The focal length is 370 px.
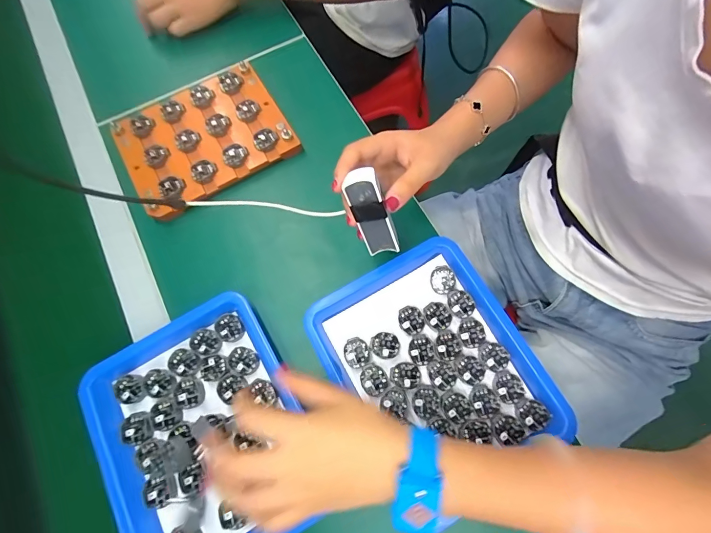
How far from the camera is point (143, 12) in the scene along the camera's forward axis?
461 mm

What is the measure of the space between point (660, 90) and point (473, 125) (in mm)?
161

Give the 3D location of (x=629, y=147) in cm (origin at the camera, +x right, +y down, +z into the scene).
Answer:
(18.3, -7.9, 23.8)

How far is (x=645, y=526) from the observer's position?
0.717ft

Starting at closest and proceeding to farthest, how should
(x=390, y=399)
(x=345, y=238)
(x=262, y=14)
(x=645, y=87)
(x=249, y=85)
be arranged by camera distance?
(x=645, y=87)
(x=390, y=399)
(x=345, y=238)
(x=249, y=85)
(x=262, y=14)

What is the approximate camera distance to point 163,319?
40.9 cm

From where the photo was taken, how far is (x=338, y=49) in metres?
0.682

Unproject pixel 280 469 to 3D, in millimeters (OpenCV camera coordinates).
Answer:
(-48, 132, 244)

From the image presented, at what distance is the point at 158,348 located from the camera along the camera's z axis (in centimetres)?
37.2

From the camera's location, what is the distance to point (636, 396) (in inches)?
16.40

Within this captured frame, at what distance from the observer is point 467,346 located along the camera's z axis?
1.165ft

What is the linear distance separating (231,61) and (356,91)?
266 mm

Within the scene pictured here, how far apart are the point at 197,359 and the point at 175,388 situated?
0.105ft

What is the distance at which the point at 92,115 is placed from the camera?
0.655m

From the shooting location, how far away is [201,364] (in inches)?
14.40

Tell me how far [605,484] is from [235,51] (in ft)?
2.169

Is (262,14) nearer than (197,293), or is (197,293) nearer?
(197,293)

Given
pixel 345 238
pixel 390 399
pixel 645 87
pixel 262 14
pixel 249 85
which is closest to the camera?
pixel 645 87

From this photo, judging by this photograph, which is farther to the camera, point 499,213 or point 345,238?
point 499,213

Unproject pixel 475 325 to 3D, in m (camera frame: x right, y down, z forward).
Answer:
(0.118, 0.057, 0.359)

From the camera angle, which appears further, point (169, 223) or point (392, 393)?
point (169, 223)

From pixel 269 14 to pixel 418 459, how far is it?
1.893 ft

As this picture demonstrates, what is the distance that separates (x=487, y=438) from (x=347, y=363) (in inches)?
5.61
